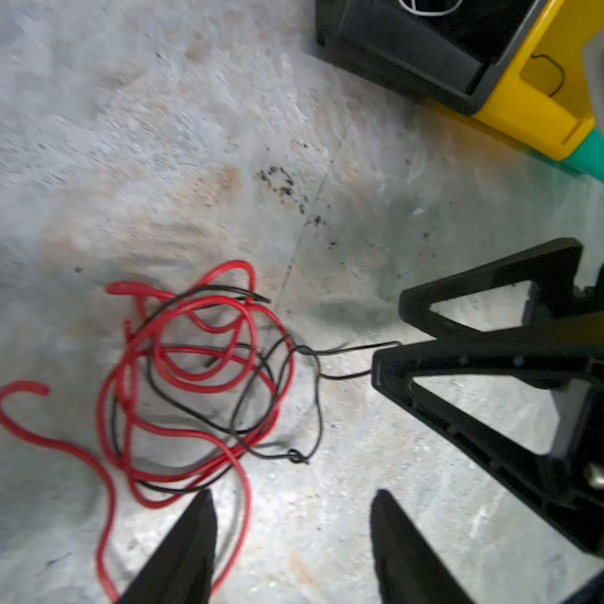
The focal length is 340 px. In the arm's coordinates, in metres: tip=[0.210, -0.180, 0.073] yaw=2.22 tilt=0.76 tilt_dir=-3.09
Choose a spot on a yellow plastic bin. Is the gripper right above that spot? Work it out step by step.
Yellow plastic bin: pixel (538, 103)
Where the gripper would land: (220, 452)
Gap right in the picture ≈ 0.214 m
Gap up in the picture ≈ 0.206 m
Picture right, in the arm's axes = (cos(yaw), sin(yaw)) = (cos(2.22), sin(2.22)) = (-0.605, 0.797)
Picture up, in the arm's axes = (-sin(yaw), cos(yaw)) = (-0.797, -0.605)
Move = gap right × picture right + gap up × picture up = 0.214 × (-0.605, 0.797) + 0.206 × (-0.797, -0.605) = (-0.294, 0.046) m
Goal = tip + move = (0.210, -0.180) + (-0.294, 0.046) = (-0.084, -0.134) m
Distance to move = √((-0.294)² + 0.046²) = 0.298 m
Lined up (within 0.02 m)? 0.298 ≥ 0.02, so no
